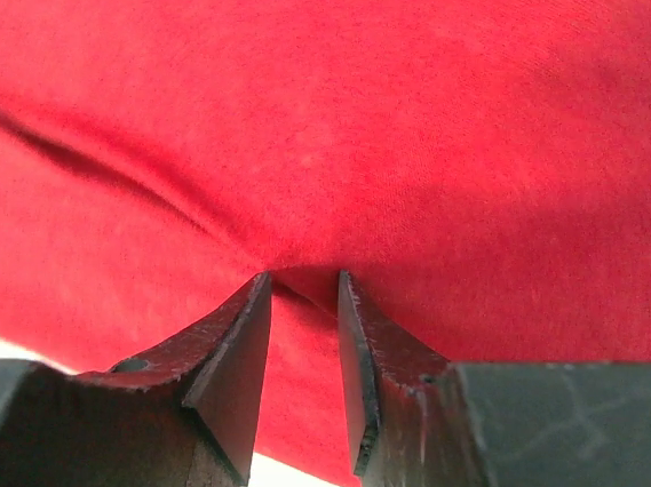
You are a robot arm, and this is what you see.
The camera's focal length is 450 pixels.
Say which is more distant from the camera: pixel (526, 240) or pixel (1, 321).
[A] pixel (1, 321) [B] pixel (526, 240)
[A] pixel (1, 321)
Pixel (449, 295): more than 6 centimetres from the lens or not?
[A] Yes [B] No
[A] Yes
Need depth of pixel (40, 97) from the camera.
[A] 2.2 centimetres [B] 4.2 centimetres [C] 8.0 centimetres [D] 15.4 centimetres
[D] 15.4 centimetres
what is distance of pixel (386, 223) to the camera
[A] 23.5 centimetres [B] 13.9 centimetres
[B] 13.9 centimetres
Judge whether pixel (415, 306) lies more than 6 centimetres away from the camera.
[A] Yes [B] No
[A] Yes
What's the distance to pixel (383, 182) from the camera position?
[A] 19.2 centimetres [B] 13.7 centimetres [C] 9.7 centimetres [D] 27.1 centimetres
[B] 13.7 centimetres
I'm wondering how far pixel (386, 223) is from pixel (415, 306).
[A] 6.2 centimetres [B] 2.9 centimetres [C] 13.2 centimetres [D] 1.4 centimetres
[B] 2.9 centimetres
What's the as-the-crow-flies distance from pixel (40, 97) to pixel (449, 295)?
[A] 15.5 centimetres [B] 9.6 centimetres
[A] 15.5 centimetres
